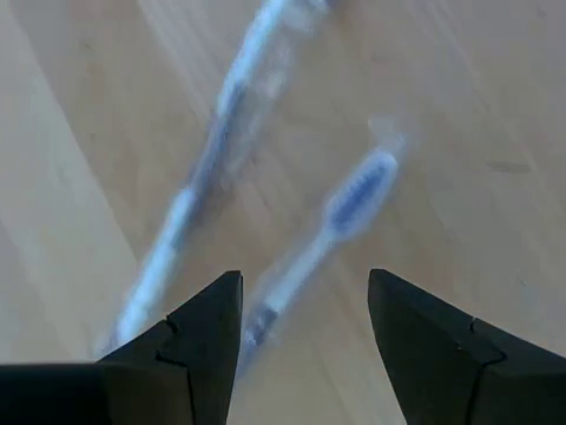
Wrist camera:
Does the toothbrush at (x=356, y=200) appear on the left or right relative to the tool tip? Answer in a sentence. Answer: That's right.
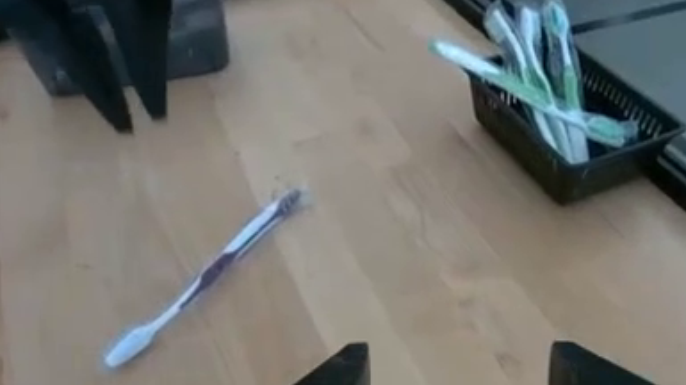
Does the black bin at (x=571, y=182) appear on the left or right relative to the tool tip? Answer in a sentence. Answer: That's right.
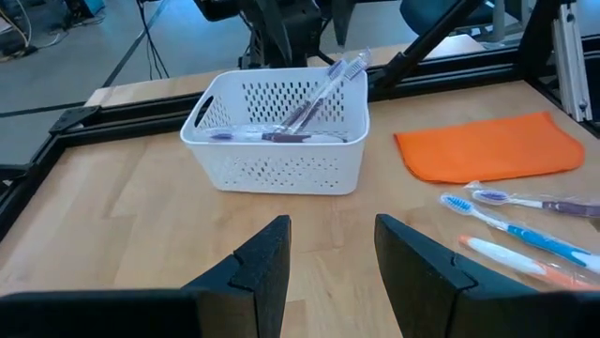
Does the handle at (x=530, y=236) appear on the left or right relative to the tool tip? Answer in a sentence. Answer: That's right.
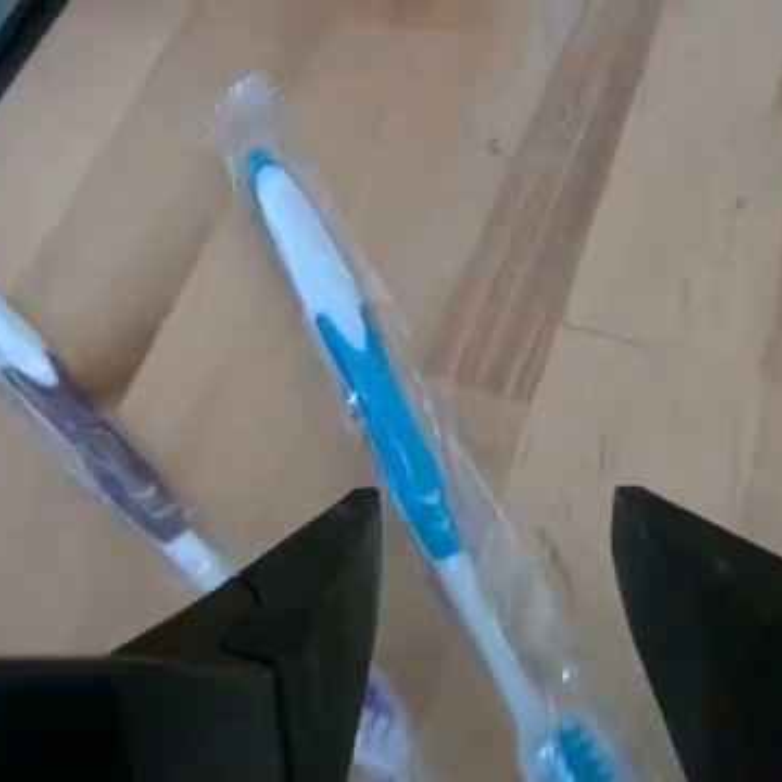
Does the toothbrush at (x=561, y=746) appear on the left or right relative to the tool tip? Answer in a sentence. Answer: That's right.
